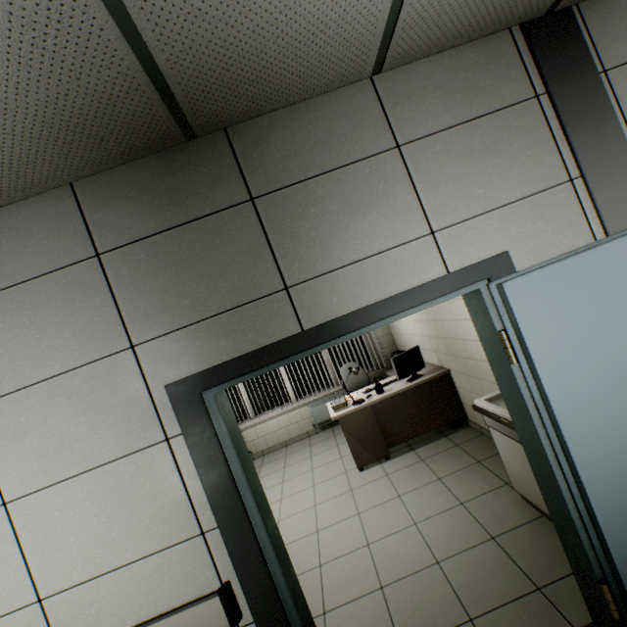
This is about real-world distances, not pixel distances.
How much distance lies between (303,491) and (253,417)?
8.01 feet

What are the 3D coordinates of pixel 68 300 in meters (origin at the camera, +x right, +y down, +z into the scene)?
(-1.21, -0.07, 1.55)

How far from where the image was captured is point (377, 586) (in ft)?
8.43

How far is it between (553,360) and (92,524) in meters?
2.38

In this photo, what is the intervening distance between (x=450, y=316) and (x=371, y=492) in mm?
2348

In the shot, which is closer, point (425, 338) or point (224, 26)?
point (224, 26)

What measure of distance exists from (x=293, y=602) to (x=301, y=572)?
1.83 m

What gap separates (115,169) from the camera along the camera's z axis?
5.18ft

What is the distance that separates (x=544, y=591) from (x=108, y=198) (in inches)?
140

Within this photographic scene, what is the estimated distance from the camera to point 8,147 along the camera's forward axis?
1228 millimetres

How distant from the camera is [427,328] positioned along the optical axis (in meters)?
4.66

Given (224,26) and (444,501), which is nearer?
(224,26)

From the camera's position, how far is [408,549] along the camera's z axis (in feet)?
9.22

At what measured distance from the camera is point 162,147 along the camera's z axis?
155cm

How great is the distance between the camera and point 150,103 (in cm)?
128

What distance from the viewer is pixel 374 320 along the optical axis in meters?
1.59

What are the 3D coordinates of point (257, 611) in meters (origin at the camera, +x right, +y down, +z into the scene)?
(-0.27, 1.44, 1.51)

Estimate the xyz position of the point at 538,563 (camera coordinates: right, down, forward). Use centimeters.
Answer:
(162, 180, 225)

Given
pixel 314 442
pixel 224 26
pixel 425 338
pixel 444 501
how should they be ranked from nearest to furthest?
1. pixel 224 26
2. pixel 444 501
3. pixel 425 338
4. pixel 314 442

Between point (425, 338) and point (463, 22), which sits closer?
point (463, 22)

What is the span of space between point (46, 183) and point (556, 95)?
8.62 ft

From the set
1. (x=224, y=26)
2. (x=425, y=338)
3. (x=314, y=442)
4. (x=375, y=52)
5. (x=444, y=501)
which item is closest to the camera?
(x=224, y=26)

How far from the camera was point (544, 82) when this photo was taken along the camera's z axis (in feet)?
5.51
